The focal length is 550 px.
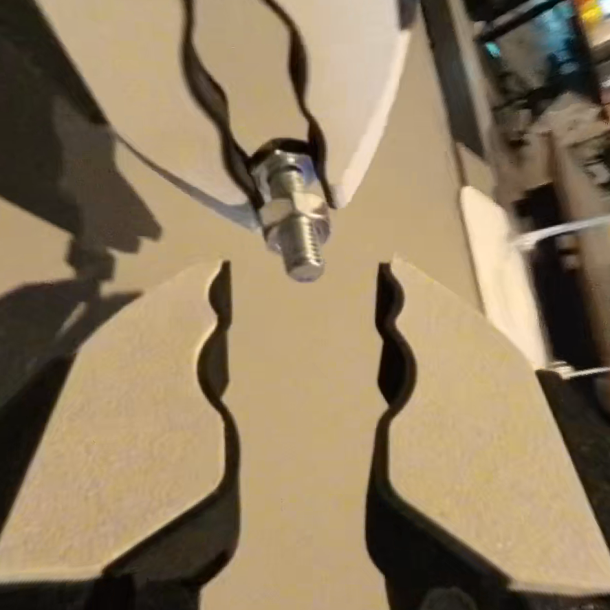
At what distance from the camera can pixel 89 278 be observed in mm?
178

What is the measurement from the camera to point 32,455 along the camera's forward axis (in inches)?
2.92

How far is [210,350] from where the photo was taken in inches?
3.88

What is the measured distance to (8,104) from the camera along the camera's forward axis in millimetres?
171

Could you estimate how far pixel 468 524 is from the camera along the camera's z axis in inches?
2.63

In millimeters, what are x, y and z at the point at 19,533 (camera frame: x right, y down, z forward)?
(-33, 27, 65)

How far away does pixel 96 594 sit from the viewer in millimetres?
62

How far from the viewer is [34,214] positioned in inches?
6.63

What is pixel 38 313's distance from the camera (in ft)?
0.530

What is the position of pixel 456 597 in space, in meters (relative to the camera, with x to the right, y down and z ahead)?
(0.016, 0.031, 0.059)

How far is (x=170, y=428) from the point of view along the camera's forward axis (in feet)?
0.258
